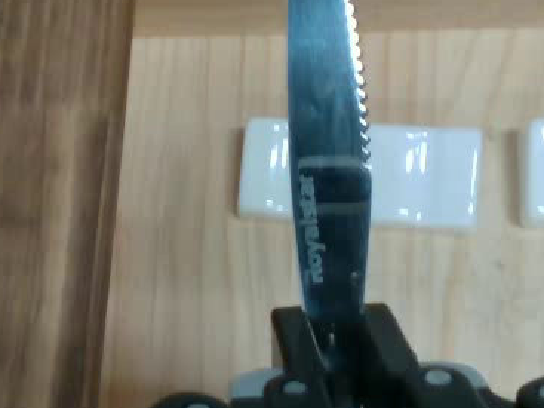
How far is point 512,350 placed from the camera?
0.38 metres

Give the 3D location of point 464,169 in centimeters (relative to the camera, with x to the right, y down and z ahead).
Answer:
(8.1, -1.4, 38.9)

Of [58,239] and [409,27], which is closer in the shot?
[58,239]

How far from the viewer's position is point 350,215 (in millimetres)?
183

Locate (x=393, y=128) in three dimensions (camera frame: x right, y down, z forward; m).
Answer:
(0.052, -0.032, 0.395)

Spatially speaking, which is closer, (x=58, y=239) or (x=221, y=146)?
(x=58, y=239)

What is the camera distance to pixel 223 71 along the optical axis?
0.43 metres

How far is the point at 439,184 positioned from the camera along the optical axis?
1.277 ft

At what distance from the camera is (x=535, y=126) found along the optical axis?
0.39 m

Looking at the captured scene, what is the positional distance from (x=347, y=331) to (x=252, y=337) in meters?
0.21

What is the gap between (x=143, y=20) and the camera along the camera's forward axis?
428mm

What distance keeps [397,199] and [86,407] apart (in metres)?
0.17

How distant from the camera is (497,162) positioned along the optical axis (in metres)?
0.41

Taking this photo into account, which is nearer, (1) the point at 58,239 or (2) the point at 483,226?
(1) the point at 58,239

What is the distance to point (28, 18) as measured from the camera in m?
0.33

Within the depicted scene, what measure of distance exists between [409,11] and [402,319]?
13.8 cm

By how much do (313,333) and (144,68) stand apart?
28.2 centimetres

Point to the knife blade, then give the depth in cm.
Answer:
(322, 61), 17.6 cm
